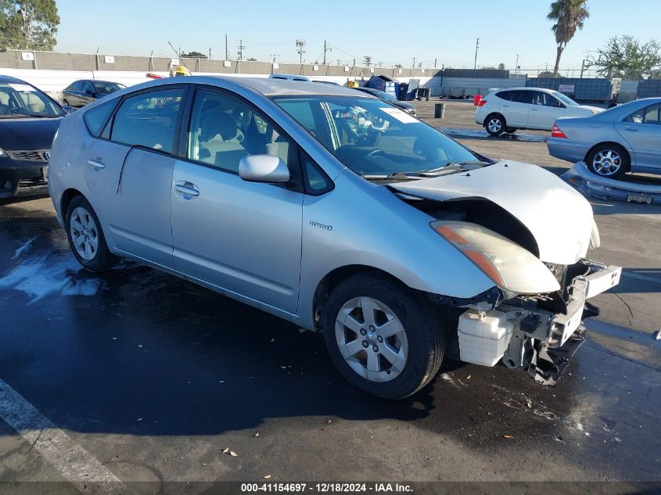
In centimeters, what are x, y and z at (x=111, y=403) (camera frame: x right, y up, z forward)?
(-127, -91, 321)

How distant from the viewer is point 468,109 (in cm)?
3475

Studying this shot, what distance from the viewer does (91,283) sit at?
5.04 meters

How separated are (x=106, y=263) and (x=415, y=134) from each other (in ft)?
9.84

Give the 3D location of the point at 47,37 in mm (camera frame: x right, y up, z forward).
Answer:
(-35498, 26280, 69562)

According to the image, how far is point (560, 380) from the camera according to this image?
11.8 feet

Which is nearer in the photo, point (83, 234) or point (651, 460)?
point (651, 460)

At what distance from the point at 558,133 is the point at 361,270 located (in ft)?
30.2

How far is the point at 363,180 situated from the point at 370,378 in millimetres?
1164

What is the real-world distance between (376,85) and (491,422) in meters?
30.4

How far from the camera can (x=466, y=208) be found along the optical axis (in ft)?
10.7

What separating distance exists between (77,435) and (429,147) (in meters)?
3.01

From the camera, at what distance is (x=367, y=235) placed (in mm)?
3045

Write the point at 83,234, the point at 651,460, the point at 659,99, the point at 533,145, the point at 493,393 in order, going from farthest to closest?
1. the point at 533,145
2. the point at 659,99
3. the point at 83,234
4. the point at 493,393
5. the point at 651,460

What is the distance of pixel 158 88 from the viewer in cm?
443

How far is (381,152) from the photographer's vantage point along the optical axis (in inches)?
153

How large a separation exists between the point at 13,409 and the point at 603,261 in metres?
5.56

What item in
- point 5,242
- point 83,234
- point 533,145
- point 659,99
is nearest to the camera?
point 83,234

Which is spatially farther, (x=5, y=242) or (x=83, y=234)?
(x=5, y=242)

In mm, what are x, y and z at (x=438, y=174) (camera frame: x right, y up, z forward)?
(714, 481, 3670)

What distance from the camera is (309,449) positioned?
2.86m

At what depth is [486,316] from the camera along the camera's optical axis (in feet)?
9.38

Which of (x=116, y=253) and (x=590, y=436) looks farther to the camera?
(x=116, y=253)
